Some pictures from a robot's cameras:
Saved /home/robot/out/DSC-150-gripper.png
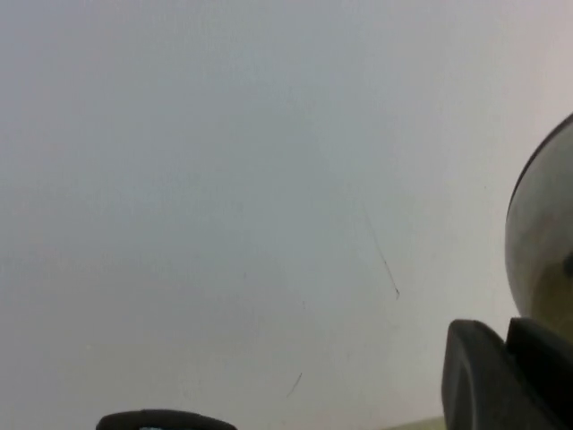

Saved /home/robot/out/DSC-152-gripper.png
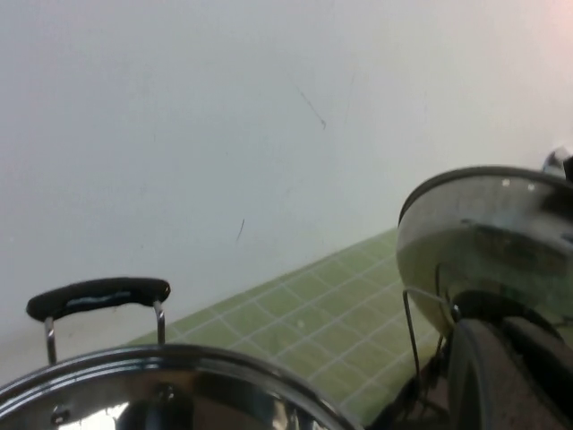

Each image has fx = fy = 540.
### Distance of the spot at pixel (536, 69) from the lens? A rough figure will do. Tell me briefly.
90 centimeters or so.

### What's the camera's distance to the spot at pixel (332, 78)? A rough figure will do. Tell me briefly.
57 centimeters, roughly.

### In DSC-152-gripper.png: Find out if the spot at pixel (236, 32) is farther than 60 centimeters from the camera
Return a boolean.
False

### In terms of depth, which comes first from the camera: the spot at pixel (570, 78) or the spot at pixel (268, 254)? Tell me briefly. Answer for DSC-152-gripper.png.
Looks like the spot at pixel (268, 254).

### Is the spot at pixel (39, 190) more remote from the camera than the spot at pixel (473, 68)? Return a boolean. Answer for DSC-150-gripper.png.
False

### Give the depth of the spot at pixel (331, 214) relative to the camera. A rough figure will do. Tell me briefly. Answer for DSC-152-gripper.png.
It's roughly 67 centimeters from the lens.

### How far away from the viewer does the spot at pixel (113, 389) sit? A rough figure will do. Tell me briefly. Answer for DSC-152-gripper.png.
I'd say 34 centimeters.

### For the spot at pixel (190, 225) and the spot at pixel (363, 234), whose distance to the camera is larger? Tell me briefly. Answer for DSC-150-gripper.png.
It would be the spot at pixel (363, 234).

